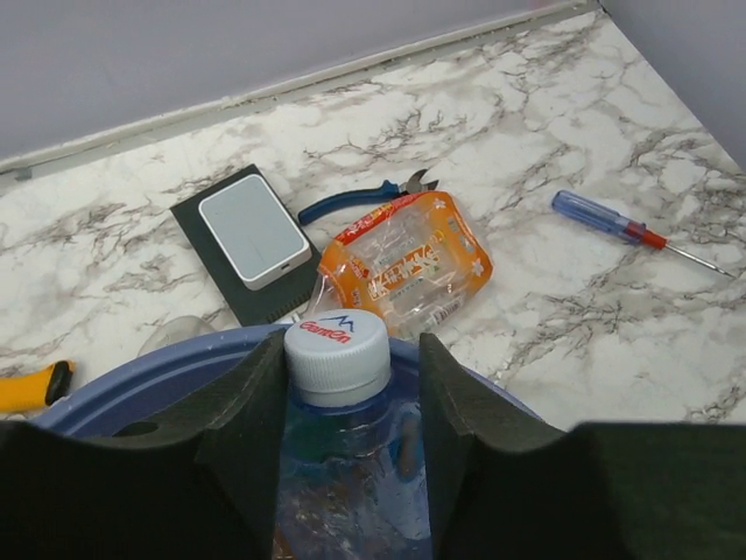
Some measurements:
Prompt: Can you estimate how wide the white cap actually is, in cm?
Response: I'd put it at 2.9 cm.

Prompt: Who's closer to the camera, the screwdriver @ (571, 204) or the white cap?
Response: The white cap is in front.

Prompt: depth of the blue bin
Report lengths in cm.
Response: About 15.9 cm from the camera.

